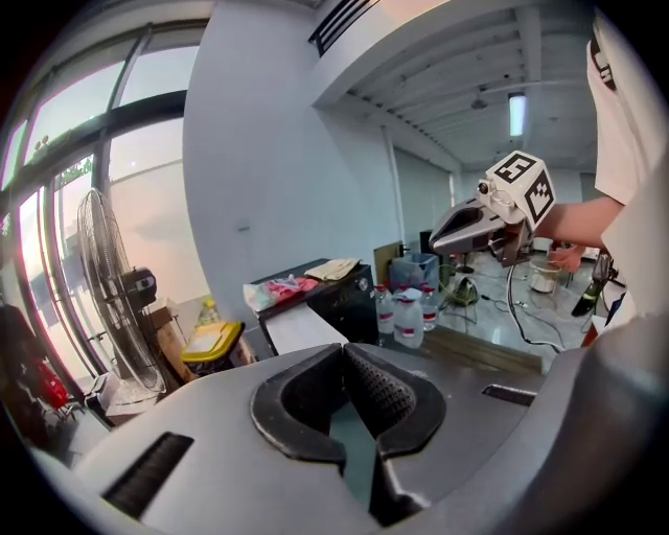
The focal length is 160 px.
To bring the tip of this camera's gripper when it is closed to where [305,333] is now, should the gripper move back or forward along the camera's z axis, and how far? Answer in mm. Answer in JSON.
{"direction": "forward", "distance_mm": 350}

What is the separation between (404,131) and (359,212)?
189.6cm

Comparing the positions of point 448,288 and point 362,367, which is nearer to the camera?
point 362,367

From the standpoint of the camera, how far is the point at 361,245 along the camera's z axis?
5.855 ft

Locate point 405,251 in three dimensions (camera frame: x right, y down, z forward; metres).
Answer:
(0.966, -0.227, 2.186)

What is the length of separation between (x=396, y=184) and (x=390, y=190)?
0.508ft

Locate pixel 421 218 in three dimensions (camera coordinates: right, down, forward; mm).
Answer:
(1647, -950, 2847)

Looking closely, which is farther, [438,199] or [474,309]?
[438,199]

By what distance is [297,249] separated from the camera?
1.340 m

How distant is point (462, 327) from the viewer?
156.2cm

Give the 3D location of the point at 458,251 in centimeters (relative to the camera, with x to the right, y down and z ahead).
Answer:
(16.4, -2.1, 18.6)

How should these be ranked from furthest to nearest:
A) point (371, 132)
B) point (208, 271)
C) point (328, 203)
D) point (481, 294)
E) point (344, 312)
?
point (481, 294)
point (371, 132)
point (328, 203)
point (208, 271)
point (344, 312)

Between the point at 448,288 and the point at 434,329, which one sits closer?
the point at 434,329

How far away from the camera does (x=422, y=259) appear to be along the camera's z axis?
1.901 m

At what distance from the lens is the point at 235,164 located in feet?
3.086

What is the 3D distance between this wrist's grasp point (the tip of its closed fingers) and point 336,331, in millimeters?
380

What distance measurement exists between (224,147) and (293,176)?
59.7 cm

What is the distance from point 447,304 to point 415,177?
7.805 ft

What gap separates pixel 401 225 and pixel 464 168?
14.368 ft

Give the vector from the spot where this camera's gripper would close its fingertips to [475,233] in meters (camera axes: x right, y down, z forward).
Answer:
(0.172, -0.097, 0.058)

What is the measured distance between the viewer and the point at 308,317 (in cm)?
54.3

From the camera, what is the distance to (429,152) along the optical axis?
8.975ft

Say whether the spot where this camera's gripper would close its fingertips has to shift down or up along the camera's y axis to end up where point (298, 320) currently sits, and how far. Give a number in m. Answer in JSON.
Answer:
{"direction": "down", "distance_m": 0.134}

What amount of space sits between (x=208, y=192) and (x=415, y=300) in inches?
70.40

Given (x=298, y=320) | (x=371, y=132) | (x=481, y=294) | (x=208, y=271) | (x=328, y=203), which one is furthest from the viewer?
(x=481, y=294)

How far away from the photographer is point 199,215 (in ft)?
2.814

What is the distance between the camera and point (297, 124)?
3.763 ft
